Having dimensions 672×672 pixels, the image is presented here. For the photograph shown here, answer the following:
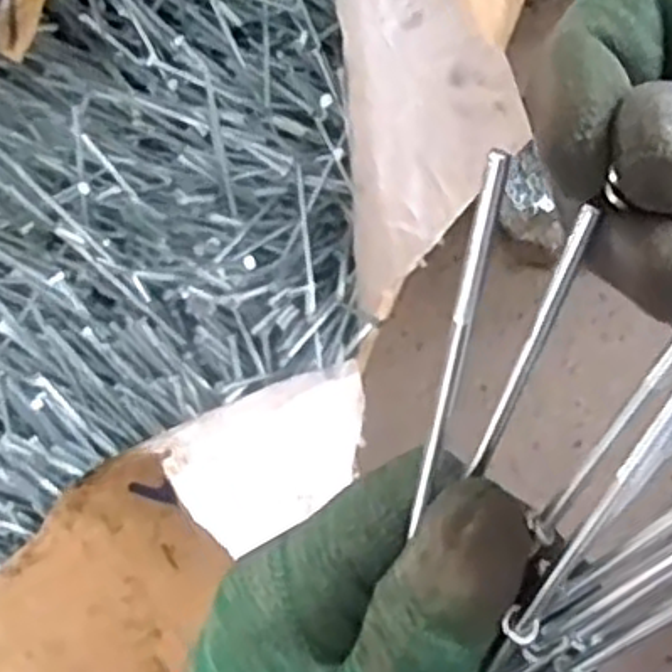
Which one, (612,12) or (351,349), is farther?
(351,349)

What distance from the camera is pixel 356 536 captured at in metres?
0.21

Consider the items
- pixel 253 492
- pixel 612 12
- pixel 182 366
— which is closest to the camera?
pixel 612 12

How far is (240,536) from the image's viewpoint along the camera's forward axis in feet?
1.91

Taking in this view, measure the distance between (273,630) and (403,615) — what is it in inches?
1.29

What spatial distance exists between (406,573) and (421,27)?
52.7cm

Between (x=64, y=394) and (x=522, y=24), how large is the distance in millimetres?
435

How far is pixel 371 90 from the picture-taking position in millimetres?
643

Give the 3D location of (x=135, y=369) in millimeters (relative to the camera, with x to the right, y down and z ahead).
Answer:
(-128, 22, 652)

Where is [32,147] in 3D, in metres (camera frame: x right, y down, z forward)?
(-0.210, -0.133, 0.708)

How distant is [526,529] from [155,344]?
47.8cm

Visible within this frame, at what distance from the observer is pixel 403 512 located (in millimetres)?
211

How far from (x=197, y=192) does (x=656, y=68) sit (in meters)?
0.53

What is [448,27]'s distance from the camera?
0.67 meters

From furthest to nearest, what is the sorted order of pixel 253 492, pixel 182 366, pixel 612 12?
pixel 182 366
pixel 253 492
pixel 612 12

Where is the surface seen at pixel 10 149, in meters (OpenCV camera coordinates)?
(-0.223, -0.130, 0.703)

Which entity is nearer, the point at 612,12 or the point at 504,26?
the point at 612,12

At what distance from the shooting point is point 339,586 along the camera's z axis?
8.36 inches

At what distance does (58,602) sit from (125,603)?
0.144 feet

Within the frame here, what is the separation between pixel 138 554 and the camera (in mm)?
630

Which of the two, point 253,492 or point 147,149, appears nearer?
point 253,492

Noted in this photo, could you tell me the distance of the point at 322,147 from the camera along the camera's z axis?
68.1 cm

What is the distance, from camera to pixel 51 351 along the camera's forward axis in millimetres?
662
